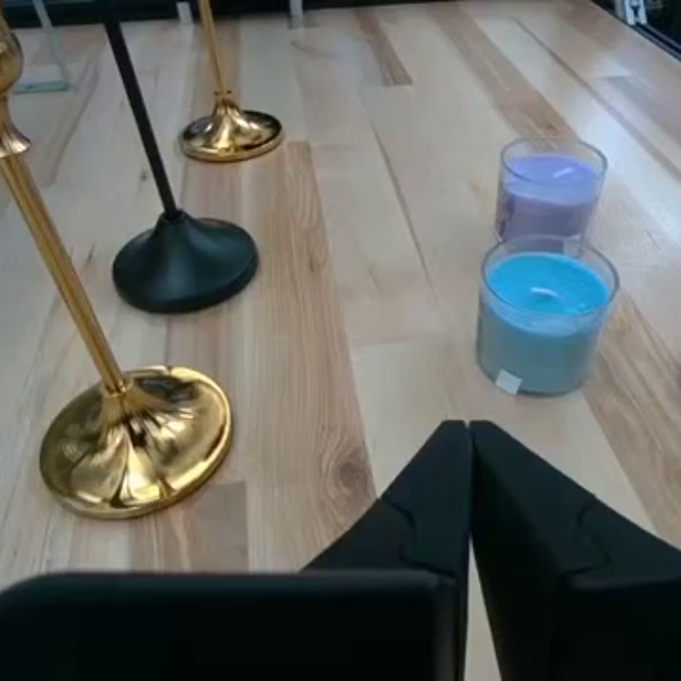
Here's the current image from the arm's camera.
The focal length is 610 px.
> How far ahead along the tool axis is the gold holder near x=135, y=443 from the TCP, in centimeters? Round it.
10 cm
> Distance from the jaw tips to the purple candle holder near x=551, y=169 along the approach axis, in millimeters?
227 mm
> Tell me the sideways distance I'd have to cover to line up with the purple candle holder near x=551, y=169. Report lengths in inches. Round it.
Right 2 in
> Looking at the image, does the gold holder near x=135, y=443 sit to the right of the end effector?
No
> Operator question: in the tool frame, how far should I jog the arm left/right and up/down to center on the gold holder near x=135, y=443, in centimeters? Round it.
Left 11 cm, then down 5 cm
